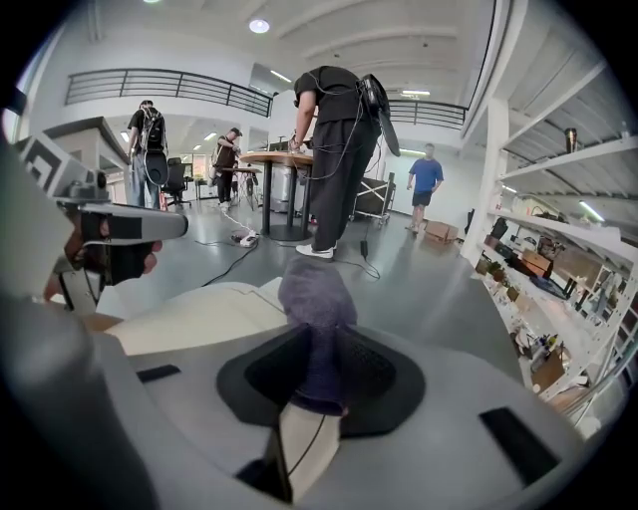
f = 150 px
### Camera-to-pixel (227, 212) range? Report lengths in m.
2.30 metres

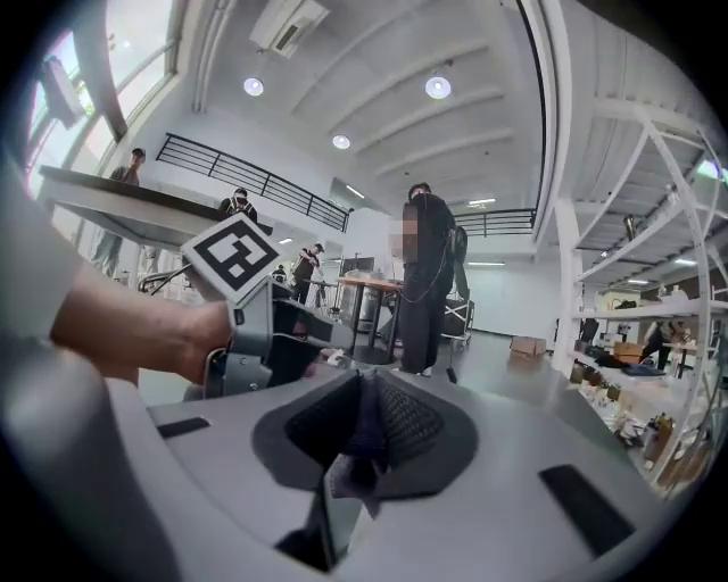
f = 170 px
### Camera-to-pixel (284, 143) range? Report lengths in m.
4.40 metres

